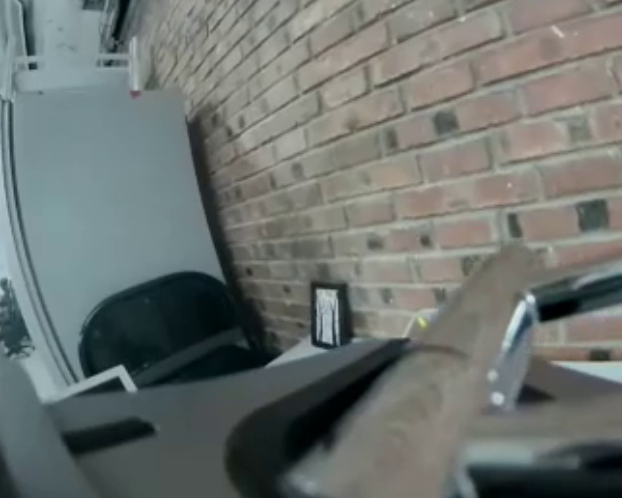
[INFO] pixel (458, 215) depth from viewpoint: 0.400 m
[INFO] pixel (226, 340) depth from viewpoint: 0.883 m
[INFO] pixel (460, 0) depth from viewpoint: 0.280 m
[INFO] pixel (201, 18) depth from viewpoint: 0.815 m
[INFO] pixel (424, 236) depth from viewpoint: 0.461 m
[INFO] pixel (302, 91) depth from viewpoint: 0.563 m
